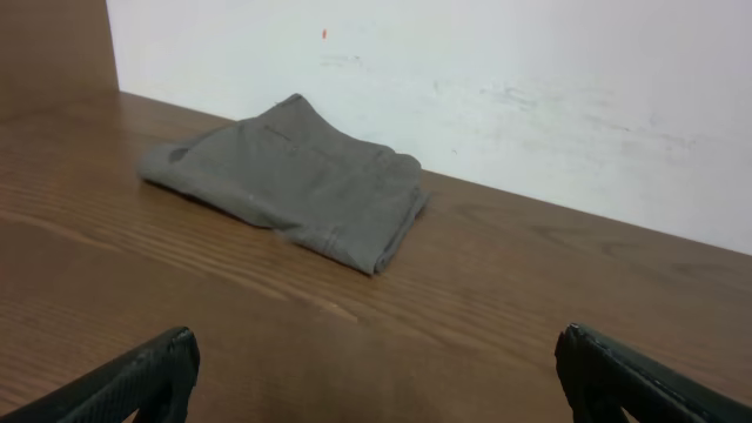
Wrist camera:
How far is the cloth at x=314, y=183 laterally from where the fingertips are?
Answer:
Close to 75 millimeters to the left.
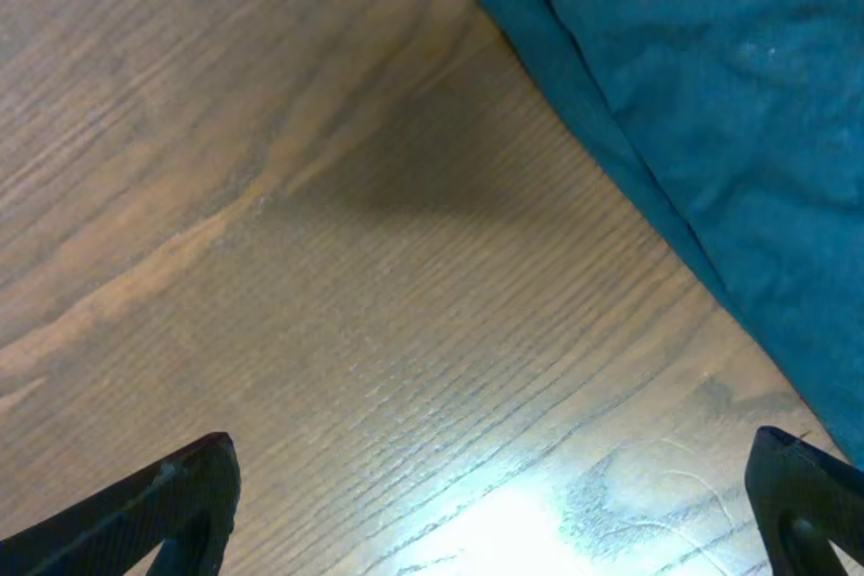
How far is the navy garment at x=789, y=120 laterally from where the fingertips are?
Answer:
Close to 133 millimeters to the right.
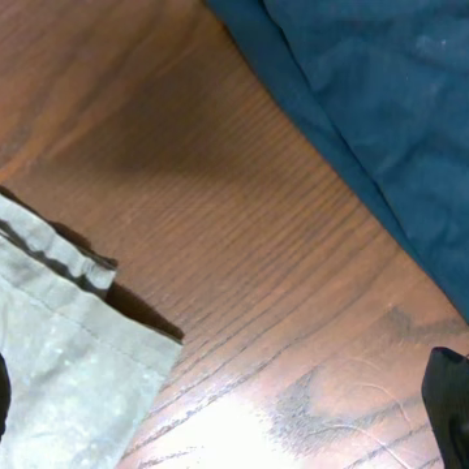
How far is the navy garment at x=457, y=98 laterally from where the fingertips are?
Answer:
Close to 133 millimeters to the right.
